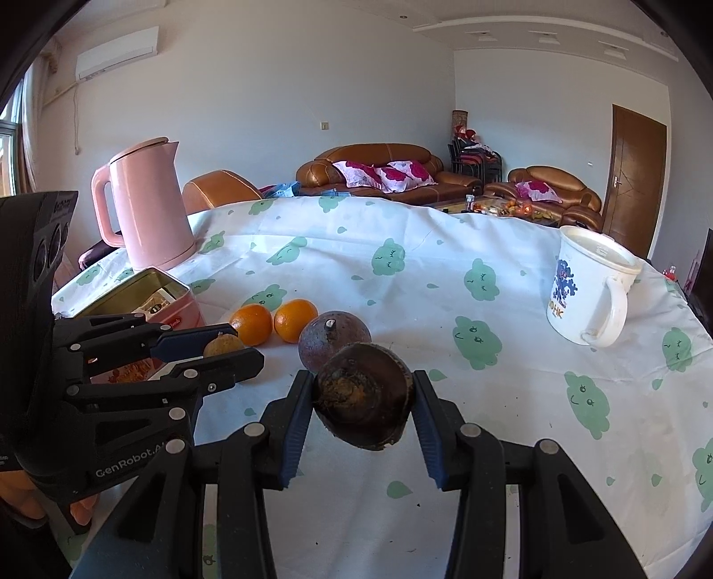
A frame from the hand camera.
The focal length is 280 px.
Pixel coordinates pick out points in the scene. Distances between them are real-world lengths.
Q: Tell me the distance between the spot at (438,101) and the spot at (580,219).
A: 107.6 inches
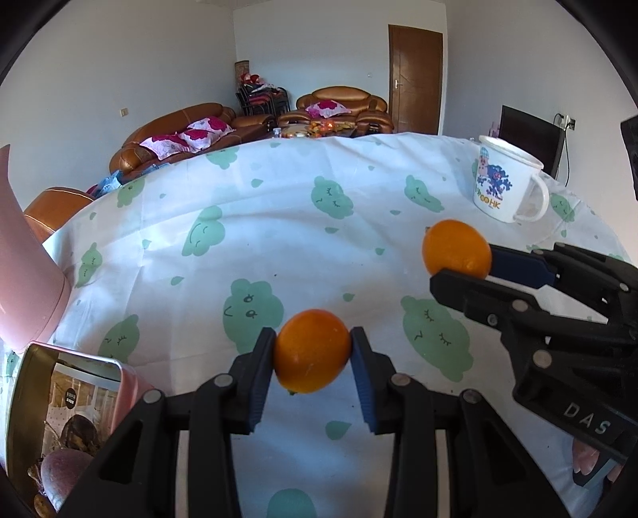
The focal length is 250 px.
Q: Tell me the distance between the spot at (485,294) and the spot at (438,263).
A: 1.2 inches
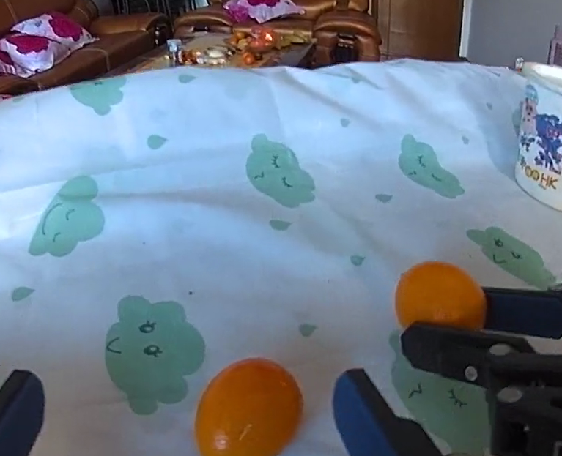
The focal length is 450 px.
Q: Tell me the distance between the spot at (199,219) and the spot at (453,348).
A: 6.7 inches
